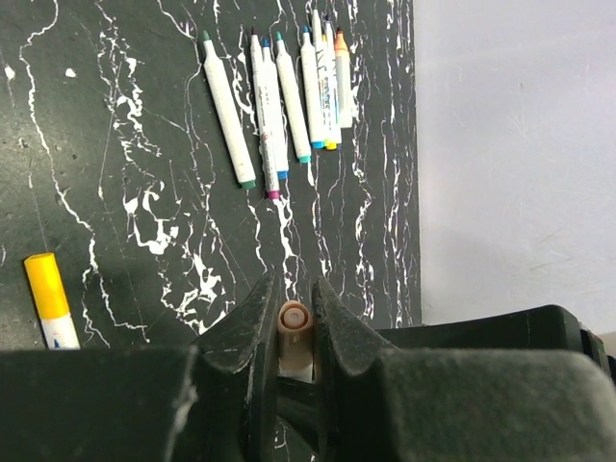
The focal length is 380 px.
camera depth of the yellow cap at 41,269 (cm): 17.5
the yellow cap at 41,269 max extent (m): 0.032
